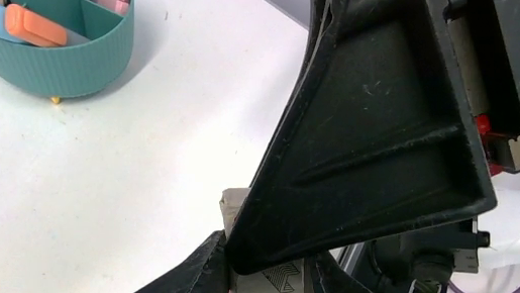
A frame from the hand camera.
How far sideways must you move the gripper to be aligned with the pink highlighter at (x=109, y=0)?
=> left: 16.0 centimetres
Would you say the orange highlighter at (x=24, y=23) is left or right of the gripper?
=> left
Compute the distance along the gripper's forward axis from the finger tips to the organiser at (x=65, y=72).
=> 23.4 centimetres
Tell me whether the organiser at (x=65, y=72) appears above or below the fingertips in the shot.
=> above
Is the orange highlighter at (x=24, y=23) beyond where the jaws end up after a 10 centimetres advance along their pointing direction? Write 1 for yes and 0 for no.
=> 1
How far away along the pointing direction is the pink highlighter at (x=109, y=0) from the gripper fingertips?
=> 29.6 centimetres
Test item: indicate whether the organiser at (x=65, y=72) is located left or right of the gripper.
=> left
